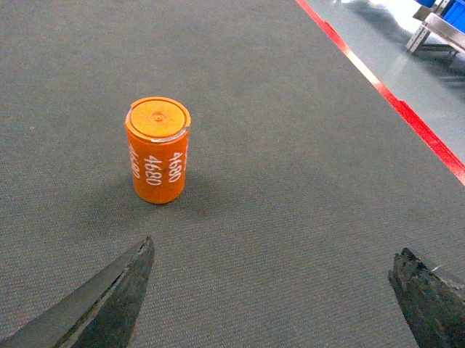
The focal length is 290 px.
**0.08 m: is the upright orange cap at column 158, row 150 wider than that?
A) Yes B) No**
B

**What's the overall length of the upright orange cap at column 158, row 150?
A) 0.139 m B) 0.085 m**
B

